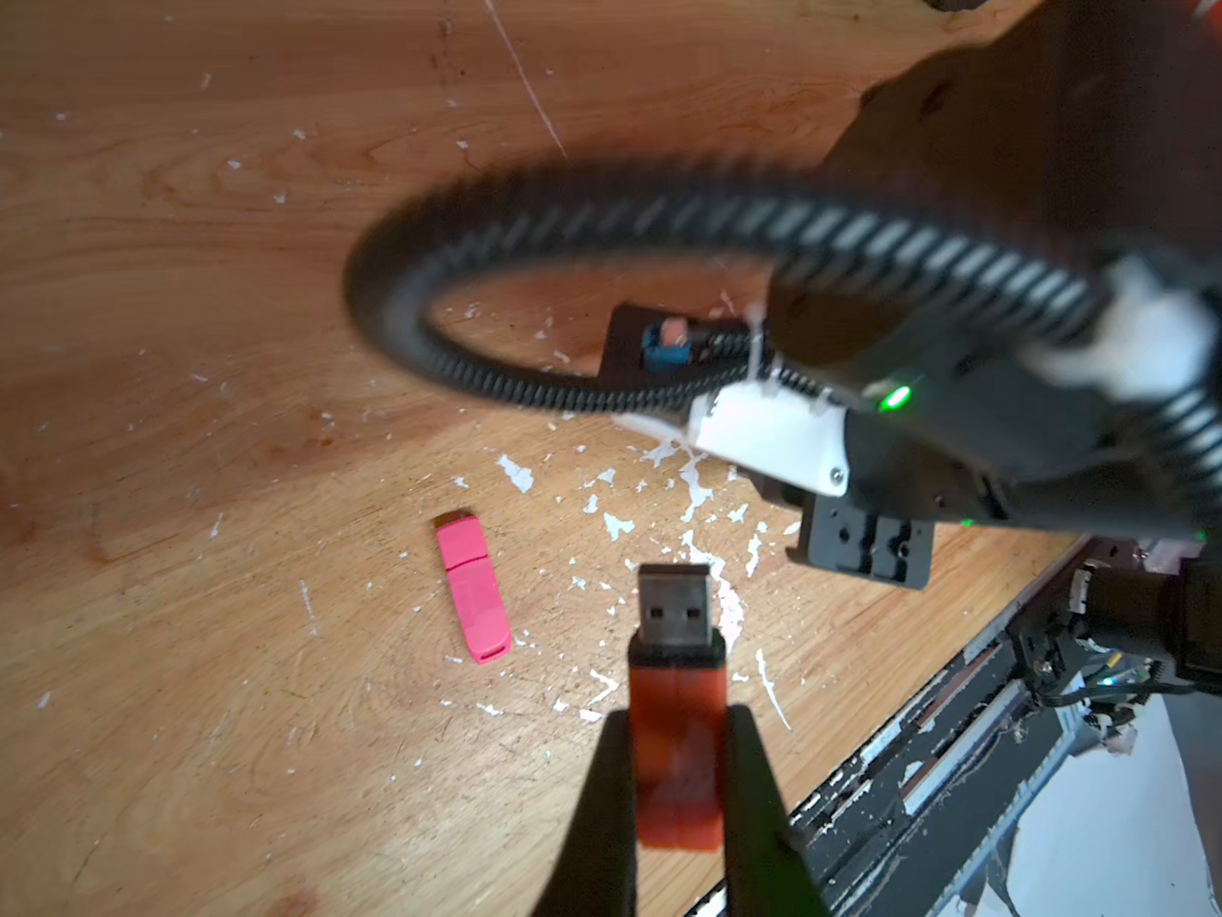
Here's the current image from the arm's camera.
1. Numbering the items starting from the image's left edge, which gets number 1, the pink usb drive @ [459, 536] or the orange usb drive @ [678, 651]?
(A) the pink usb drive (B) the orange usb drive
(A)
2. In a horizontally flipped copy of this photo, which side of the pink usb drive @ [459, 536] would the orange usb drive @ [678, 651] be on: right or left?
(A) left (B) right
(A)
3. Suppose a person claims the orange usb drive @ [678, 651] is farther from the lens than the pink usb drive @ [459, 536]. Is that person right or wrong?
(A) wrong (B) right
(A)
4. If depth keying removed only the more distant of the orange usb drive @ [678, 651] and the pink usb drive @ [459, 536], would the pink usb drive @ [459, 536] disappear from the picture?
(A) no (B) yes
(B)
